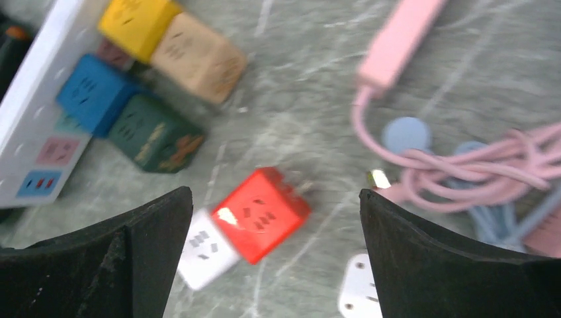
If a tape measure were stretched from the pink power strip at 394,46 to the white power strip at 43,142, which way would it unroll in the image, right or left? left
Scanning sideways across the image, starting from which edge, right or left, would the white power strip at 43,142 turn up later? right
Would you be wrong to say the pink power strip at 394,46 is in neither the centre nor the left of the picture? no
